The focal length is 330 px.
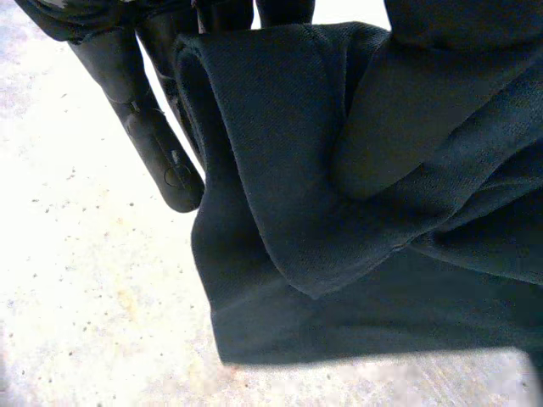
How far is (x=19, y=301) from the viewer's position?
0.55 meters

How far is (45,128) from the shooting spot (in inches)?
26.78

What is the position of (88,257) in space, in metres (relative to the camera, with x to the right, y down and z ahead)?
(-0.320, 0.089, 0.576)

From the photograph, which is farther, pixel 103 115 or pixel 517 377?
pixel 103 115

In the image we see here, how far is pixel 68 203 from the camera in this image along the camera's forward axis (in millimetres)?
616

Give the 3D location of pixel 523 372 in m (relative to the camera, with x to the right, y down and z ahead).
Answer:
(0.374, 0.249, 0.493)

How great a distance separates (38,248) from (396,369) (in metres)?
0.63

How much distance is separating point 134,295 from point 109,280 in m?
0.05

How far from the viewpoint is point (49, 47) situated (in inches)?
29.99

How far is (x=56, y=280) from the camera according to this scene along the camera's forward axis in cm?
56.2

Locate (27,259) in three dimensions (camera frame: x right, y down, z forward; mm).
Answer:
(-428, 94, 577)

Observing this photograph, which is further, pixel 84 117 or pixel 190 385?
pixel 84 117

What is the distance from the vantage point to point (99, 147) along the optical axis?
660mm

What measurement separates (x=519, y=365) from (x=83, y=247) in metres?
0.73

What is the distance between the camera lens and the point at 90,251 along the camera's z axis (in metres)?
0.58

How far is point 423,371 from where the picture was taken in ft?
1.63

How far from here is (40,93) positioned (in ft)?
2.34

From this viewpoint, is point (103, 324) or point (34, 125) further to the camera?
point (34, 125)

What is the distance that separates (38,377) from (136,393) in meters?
0.16

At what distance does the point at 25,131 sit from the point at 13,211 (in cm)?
17.8

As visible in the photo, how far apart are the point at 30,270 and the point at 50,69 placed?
0.46m
